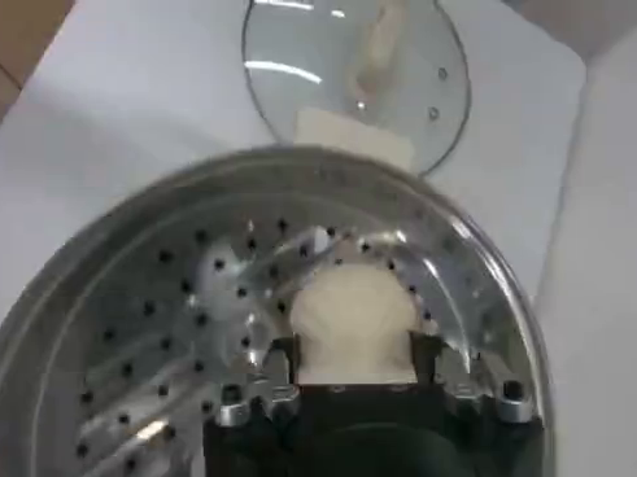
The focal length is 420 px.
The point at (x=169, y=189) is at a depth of twenty centimetres.
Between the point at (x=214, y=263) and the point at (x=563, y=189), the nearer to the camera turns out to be the point at (x=214, y=263).
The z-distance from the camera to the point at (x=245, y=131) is forty-five centimetres.
